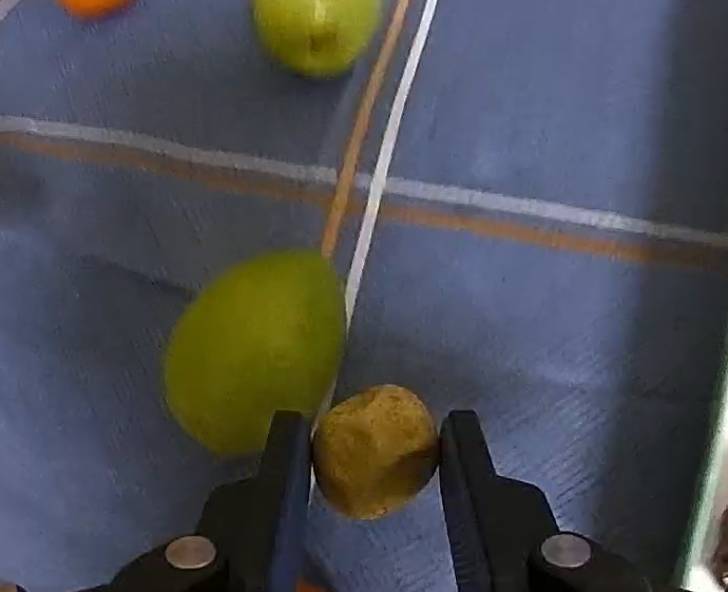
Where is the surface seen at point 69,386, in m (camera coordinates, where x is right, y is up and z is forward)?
(-0.087, -0.028, 0.178)

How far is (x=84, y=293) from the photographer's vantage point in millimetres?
187

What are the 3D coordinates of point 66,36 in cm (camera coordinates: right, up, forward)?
(-12.2, 10.4, 22.9)

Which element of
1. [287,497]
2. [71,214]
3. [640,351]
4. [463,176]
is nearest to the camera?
[287,497]

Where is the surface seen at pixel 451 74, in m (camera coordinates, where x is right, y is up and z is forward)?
(0.026, 0.066, 0.184)

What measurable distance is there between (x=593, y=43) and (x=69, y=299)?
0.587ft

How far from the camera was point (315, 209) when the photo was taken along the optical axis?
17.9 centimetres

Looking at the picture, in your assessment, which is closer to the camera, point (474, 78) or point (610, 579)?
point (610, 579)

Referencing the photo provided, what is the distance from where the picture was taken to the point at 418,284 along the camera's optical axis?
0.544 ft

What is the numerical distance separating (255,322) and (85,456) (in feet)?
0.247

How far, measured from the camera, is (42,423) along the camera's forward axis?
17.6 centimetres

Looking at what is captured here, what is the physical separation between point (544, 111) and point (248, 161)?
88 millimetres

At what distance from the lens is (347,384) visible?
16.1 centimetres

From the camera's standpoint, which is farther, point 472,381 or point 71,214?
point 71,214

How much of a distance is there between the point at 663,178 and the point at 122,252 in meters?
0.158

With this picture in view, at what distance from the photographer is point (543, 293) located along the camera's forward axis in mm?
158

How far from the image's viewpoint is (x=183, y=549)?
0.080 metres

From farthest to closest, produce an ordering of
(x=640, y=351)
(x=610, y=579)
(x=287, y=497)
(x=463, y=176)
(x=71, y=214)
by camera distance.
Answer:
(x=71, y=214) → (x=463, y=176) → (x=640, y=351) → (x=287, y=497) → (x=610, y=579)

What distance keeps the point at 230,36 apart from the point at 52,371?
0.413 feet

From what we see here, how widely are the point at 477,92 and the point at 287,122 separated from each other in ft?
0.189

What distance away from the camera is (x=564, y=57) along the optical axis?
17.8 cm

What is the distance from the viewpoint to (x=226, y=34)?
8.21 inches

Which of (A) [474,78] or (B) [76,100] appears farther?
(B) [76,100]
